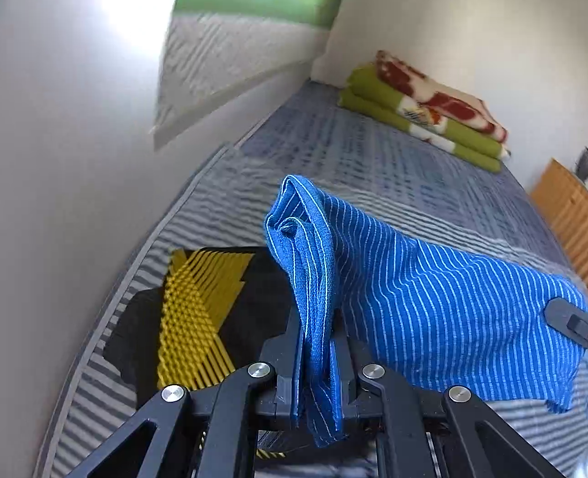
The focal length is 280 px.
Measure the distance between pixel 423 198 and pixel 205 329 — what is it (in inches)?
29.28

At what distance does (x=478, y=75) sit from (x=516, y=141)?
0.50 metres

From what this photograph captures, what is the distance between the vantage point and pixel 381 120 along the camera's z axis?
4.037ft

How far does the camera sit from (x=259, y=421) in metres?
0.07

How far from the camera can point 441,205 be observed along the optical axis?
79.3cm

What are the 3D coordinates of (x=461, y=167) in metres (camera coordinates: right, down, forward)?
(0.765, -0.331, 1.108)

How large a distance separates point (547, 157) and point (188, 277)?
2.12 metres

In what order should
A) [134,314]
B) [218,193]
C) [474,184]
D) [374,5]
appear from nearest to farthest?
[134,314] → [218,193] → [474,184] → [374,5]

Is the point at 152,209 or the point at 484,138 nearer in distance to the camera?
the point at 152,209

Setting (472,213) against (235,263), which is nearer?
(235,263)

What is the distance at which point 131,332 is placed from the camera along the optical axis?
254mm

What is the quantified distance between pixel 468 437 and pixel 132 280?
0.45 meters

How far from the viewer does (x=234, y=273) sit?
1.149ft

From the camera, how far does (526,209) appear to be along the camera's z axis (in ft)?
3.38

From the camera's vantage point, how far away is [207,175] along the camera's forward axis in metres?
0.60

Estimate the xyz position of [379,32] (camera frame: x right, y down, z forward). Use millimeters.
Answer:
(479, -1225, 1286)

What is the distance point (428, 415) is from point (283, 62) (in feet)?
2.85

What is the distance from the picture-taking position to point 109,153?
29.2 cm

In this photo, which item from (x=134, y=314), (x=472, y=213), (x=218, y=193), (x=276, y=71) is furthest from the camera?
(x=472, y=213)

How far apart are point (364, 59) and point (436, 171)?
3.114 ft

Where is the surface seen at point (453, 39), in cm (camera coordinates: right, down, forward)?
(91.8, -119.1, 115.6)

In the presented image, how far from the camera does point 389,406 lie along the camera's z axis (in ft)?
0.20

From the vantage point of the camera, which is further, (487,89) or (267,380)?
(487,89)
